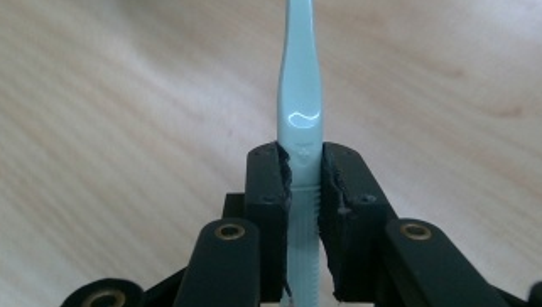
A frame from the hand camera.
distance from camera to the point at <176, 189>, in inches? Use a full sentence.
From where the picture was taken, the point at <176, 189> is about 6.5 inches away.
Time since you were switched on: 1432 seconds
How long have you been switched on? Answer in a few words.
1432 seconds
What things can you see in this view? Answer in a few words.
Pale blue handle, black gripper, wood-grain surface
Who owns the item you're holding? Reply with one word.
Unknown
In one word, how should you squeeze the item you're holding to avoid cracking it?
Gently
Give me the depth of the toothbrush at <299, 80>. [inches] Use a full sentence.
From the viewpoint of this photo, the toothbrush at <299, 80> is 3.7 inches away.
